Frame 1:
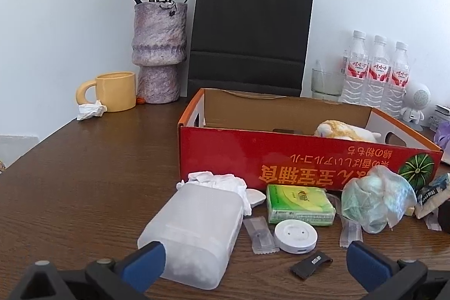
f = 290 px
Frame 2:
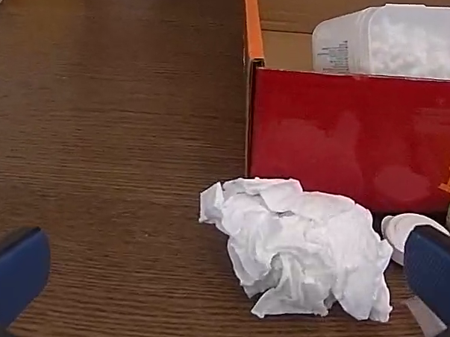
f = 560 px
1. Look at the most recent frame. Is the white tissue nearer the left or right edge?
Right
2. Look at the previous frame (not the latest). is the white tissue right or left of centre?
Left
